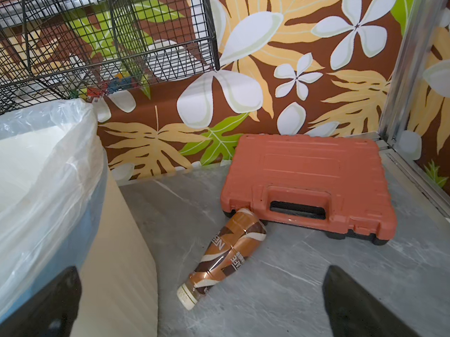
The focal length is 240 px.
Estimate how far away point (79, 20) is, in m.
0.417
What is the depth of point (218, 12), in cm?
41.7
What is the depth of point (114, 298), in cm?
23.9
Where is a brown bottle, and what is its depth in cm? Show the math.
Pixel: (241, 236)
Opposite edges: (181, 302), (257, 218)
Apparent span = √((257 − 181)² + (302 − 218)²) = 113 px
True span ≈ 16.3 cm
Distance from the camera = focal length × true span ÷ apparent span = 240 × 16.3 ÷ 113 = 34.6 cm
